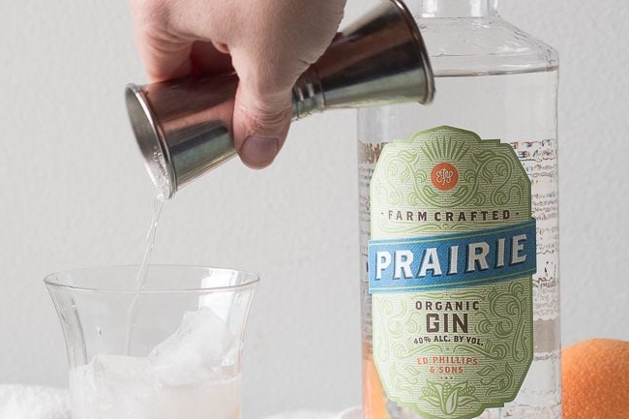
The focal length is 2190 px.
depth of the clear glass bottle: 87.7 centimetres
the clear glass bottle at 465,317 ↔ the stainless steel jigger at 331,81 distance: 12.0 centimetres
the stainless steel jigger/the surface at 581,10 closer to camera: the stainless steel jigger
